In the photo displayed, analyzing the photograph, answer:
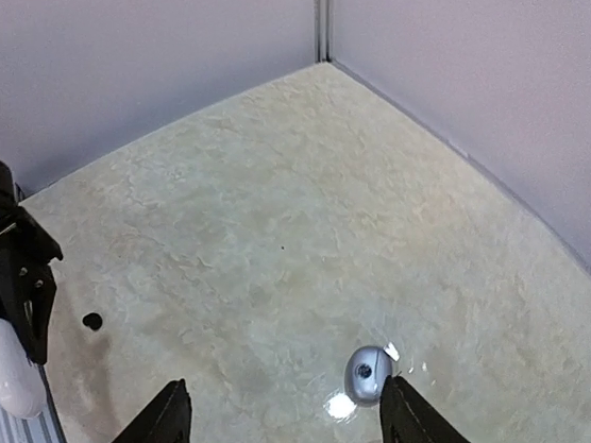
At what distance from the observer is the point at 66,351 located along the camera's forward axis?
1.249 ft

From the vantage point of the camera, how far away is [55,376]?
359mm

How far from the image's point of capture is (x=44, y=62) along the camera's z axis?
453 mm

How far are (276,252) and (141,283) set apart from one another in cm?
18.3

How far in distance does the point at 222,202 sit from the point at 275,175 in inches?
3.58

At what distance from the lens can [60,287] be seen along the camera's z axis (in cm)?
43.6

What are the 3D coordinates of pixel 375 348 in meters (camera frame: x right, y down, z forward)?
(0.085, 0.135, 0.363)

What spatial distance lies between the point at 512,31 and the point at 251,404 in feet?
1.866

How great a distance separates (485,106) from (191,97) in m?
0.550

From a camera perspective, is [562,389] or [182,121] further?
[182,121]

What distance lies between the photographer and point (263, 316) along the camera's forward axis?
41.5 centimetres

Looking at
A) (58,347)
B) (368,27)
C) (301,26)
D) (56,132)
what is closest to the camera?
(58,347)

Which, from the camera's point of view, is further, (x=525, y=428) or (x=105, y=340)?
(x=105, y=340)

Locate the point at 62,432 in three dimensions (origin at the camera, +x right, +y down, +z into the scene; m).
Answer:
(-0.274, 0.255, 0.318)

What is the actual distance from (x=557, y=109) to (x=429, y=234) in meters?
0.254

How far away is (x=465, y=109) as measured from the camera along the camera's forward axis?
535 mm

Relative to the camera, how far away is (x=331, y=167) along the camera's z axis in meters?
0.555

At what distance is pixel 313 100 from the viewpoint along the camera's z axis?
2.168 ft

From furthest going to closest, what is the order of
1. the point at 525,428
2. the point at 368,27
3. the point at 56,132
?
the point at 368,27, the point at 56,132, the point at 525,428

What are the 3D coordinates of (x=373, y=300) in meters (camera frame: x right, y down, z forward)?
(0.094, 0.094, 0.423)

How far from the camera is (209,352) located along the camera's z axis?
0.389 m

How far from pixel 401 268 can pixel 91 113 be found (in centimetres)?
58.6

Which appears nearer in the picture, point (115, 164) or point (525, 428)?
point (525, 428)
